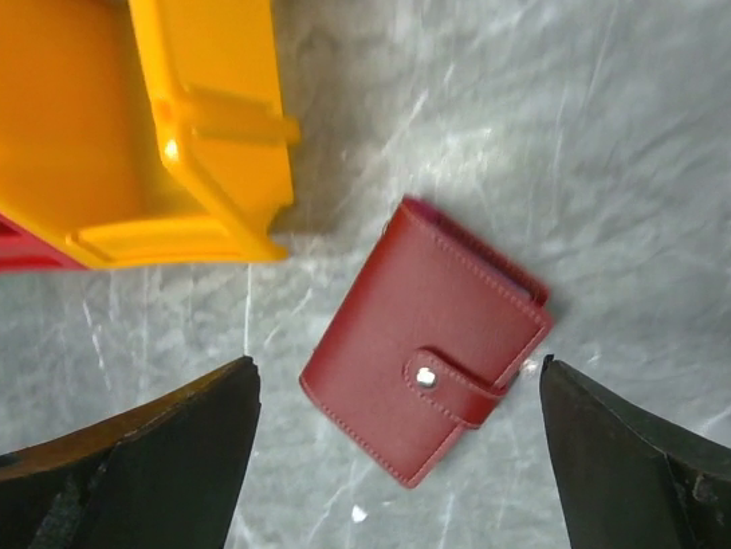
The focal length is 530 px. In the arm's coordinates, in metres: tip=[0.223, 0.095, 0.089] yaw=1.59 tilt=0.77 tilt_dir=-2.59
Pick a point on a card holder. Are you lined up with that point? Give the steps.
Card holder: at (425, 345)
Going straight down, the gripper lands at: (481, 315)
Error right in the picture ~ -0.023 m
Error up in the picture ~ -0.015 m
Picture right, in the arm's axes = (cos(yaw), sin(yaw)) = (cos(1.59), sin(1.59)) = (-0.019, 1.000)
Picture up, in the arm's axes = (-sin(yaw), cos(yaw)) = (-1.000, -0.019)
Move = error right * picture right + error up * picture up = -0.023 * (-0.019, 1.000) + (-0.015) * (-1.000, -0.019) = (0.015, -0.023) m
Target = tip + move = (0.223, 0.095) + (0.015, -0.023) = (0.238, 0.072) m
Distance to move = sqrt(0.015**2 + (-0.023)**2) = 0.027 m
Lined up (within 0.02 m)? 0.027 >= 0.02, so no
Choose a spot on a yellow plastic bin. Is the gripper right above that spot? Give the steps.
Yellow plastic bin: at (136, 134)
Going straight down, the gripper lands at: (481, 315)
Error right in the picture ~ -0.198 m
Error up in the picture ~ 0.076 m
Picture right, in the arm's axes = (cos(yaw), sin(yaw)) = (cos(1.59), sin(1.59)) = (-0.019, 1.000)
Picture up, in the arm's axes = (-sin(yaw), cos(yaw)) = (-1.000, -0.019)
Move = error right * picture right + error up * picture up = -0.198 * (-0.019, 1.000) + 0.076 * (-1.000, -0.019) = (-0.072, -0.199) m
Target = tip + move = (0.223, 0.095) + (-0.072, -0.199) = (0.151, -0.104) m
Distance to move = sqrt((-0.072)**2 + (-0.199)**2) = 0.212 m
Lined up (within 0.02 m)? 0.212 >= 0.02, so no
